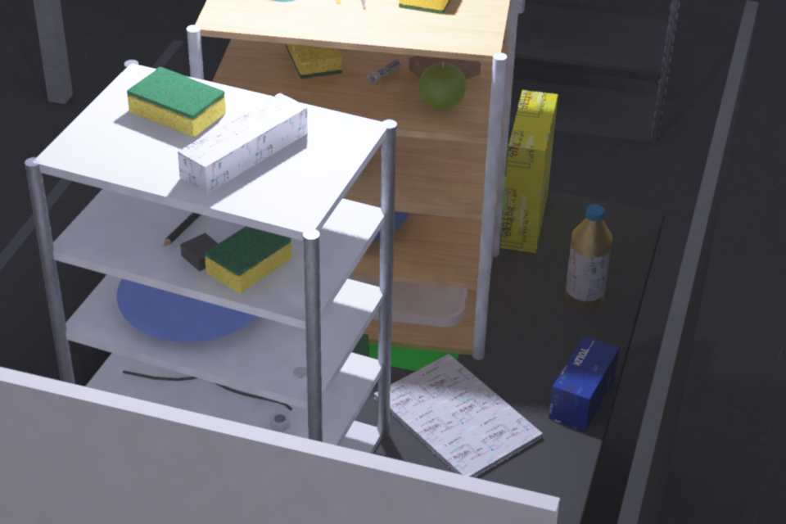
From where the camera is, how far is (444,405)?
237.2 centimetres

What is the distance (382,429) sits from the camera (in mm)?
2315

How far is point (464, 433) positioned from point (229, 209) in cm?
67.1

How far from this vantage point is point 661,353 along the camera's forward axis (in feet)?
6.005

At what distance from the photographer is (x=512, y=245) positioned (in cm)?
269.0

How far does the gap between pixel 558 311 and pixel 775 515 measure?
2.823 ft

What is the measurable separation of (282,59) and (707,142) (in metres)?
2.069

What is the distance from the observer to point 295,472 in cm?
168.8

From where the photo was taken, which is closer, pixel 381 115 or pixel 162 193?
pixel 162 193

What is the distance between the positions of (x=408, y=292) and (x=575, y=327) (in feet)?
0.939

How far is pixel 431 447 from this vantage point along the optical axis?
231.0 centimetres

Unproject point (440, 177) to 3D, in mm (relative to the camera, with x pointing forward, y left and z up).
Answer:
(2370, -75, 132)

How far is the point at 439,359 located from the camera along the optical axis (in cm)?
245.4

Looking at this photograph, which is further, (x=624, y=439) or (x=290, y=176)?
(x=624, y=439)

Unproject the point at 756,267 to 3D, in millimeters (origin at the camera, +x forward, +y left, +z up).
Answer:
(3741, -894, -13)

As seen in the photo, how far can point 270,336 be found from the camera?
2.070 m

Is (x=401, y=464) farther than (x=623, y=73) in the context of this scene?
No
